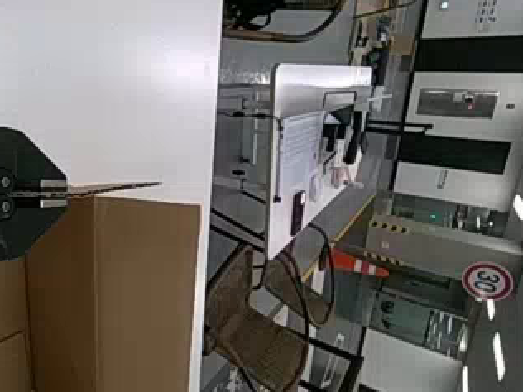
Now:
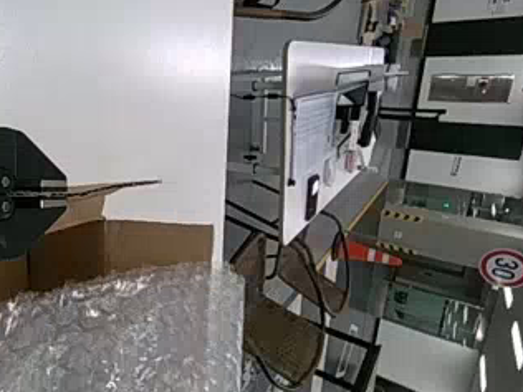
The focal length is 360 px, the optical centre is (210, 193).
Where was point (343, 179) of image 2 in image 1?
[329, 194]
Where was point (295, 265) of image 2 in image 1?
[281, 278]
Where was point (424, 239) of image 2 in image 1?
[410, 249]
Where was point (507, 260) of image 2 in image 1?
[488, 273]
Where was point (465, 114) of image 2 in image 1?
[452, 129]
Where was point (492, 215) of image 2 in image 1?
[476, 228]
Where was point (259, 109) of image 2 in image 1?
[249, 122]
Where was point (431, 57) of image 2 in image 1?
[419, 72]
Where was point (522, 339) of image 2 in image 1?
[503, 351]
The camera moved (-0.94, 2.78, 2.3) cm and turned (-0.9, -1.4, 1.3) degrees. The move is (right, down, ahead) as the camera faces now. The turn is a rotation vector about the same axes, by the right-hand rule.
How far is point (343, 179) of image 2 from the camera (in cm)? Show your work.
Match in image 1: (329, 194)
Lens distortion: small
Without the rotation = (329, 194) rotated by (0.9, 1.4, -1.3) degrees = (339, 186)
Parallax in y = 186 - 179 = 7 px, too small to triangulate
Depth: about 157.2 cm
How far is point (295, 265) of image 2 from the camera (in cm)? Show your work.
Match in image 1: (281, 278)
Lens distortion: small
Without the rotation = (281, 278) rotated by (0.9, 1.4, -1.3) degrees = (292, 271)
Parallax in y = 271 - 265 = 6 px, too small to triangulate
Depth: about 204.6 cm
